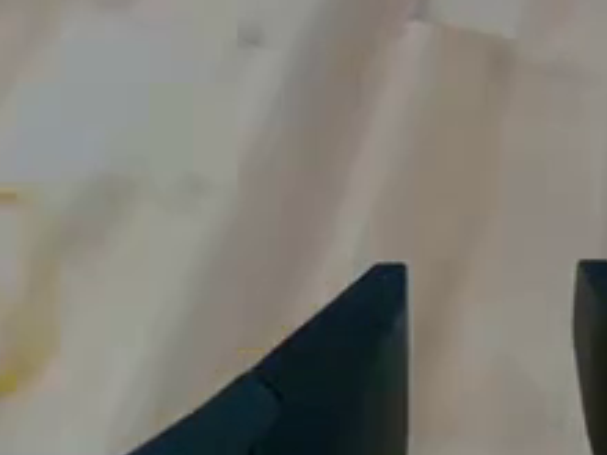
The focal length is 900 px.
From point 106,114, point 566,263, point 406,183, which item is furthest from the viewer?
point 106,114

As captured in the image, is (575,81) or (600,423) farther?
(575,81)

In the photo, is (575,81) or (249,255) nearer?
(249,255)

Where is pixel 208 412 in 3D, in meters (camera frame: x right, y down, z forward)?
(-0.007, 0.014, 0.071)

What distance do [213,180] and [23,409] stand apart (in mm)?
92

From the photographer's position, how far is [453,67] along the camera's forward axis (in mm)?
335

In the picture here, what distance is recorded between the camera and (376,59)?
1.112ft

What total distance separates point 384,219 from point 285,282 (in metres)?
0.040

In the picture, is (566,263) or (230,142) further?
(230,142)

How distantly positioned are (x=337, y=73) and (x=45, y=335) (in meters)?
0.139

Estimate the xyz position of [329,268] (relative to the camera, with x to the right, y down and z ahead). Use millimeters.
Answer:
(9, 13, 284)

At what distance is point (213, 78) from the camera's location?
335 mm

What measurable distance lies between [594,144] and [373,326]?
247mm

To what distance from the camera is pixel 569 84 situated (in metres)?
0.328

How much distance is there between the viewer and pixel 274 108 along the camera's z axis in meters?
0.326

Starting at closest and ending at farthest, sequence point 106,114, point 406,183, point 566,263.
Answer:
point 566,263
point 406,183
point 106,114

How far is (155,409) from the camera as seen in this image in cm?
26.0

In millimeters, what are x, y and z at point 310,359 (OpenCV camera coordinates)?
(1, 11, 79)

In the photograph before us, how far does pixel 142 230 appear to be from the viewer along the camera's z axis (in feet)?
0.971

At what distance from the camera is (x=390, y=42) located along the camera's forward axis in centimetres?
34.4

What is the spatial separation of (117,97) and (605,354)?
0.267 metres

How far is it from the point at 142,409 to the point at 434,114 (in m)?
0.143

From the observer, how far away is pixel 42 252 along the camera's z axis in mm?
292
